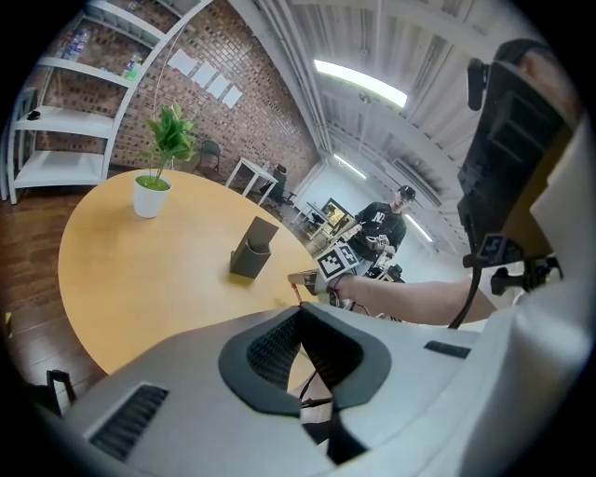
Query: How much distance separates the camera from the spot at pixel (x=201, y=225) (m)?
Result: about 0.42 m
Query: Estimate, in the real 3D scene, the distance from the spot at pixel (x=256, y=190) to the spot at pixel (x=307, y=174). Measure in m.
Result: about 2.52 m
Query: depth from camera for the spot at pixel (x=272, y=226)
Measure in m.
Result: about 0.41 m
